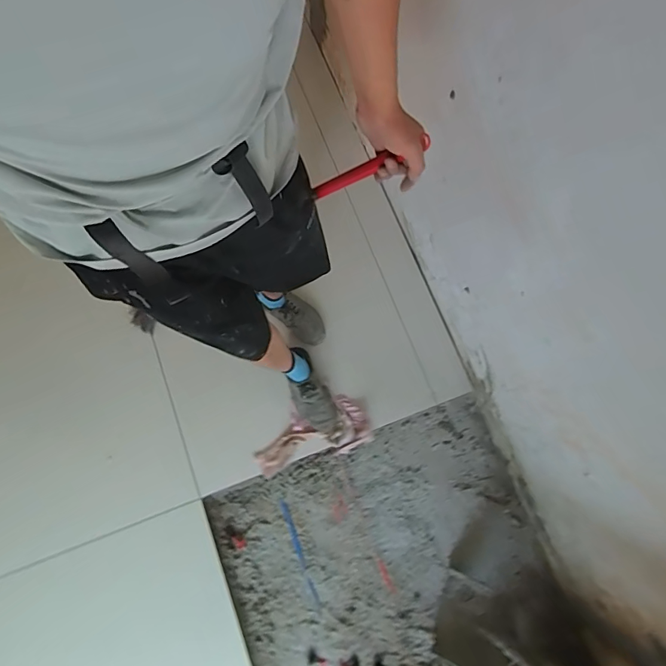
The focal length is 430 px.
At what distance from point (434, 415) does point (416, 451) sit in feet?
0.38

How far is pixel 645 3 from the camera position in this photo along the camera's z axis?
1.436 ft

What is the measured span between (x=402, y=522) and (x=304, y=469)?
315mm

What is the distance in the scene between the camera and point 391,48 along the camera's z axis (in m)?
0.48

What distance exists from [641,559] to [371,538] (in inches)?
25.51

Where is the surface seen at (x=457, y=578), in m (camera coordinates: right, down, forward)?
(0.334, 0.659, 1.161)

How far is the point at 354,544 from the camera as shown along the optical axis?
121.2cm

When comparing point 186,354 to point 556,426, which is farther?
point 186,354

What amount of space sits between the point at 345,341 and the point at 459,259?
1.314ft

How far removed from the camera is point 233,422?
1274 mm

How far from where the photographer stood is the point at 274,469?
1.22 m

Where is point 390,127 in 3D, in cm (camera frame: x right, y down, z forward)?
(7.2, -25.7, 54.1)

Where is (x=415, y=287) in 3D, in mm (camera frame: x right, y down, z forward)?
(253, -141, 1334)

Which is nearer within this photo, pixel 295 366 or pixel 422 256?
pixel 295 366

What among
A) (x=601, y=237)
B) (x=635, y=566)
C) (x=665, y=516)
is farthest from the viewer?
(x=635, y=566)

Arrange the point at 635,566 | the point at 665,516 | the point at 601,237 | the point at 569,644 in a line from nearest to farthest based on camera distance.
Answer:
the point at 601,237 → the point at 665,516 → the point at 635,566 → the point at 569,644

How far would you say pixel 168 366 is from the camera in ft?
4.25

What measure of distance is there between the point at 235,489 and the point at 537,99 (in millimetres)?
1162

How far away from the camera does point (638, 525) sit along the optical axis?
738 mm

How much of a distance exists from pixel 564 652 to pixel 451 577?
1.022ft

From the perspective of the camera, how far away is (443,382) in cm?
124.0

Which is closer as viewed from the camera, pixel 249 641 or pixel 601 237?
pixel 601 237

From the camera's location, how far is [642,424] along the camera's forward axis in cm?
64.2
